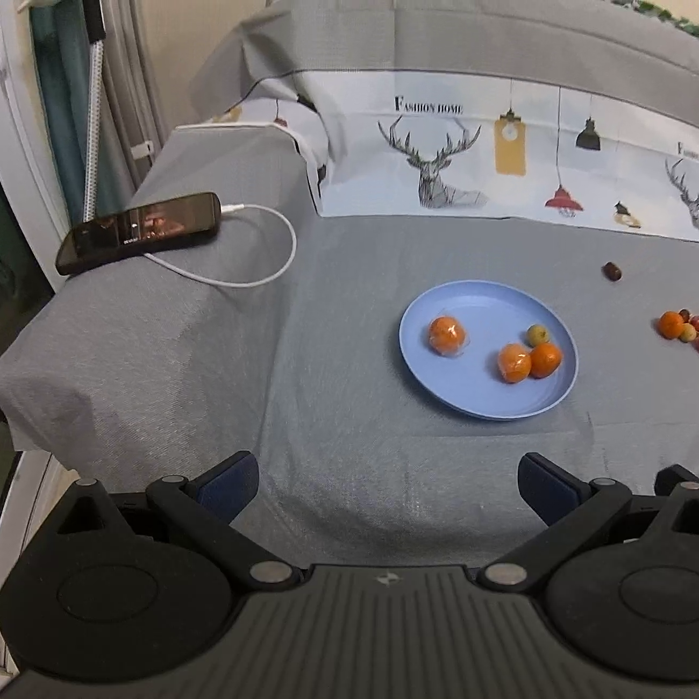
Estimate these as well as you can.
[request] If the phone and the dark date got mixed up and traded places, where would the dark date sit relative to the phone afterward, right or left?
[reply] left
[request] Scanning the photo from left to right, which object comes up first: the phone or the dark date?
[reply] the phone
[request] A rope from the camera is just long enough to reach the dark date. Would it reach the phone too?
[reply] yes
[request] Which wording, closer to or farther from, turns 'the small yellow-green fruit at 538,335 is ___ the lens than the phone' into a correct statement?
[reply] farther from
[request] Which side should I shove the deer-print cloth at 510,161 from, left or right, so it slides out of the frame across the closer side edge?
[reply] left
